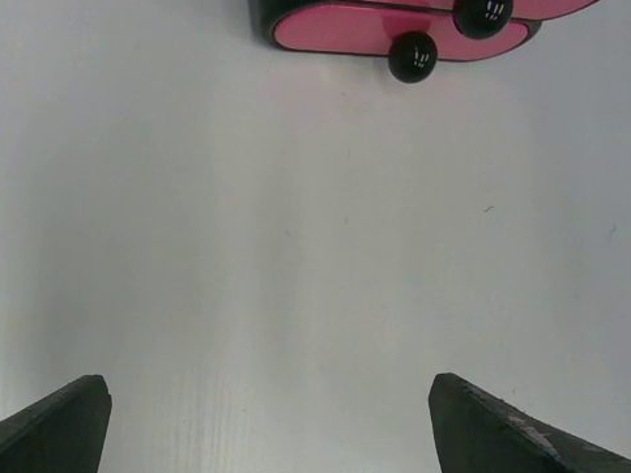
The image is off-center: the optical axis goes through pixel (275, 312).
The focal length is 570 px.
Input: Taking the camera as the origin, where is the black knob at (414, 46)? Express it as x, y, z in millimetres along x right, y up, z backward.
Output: (83, 159, -334)
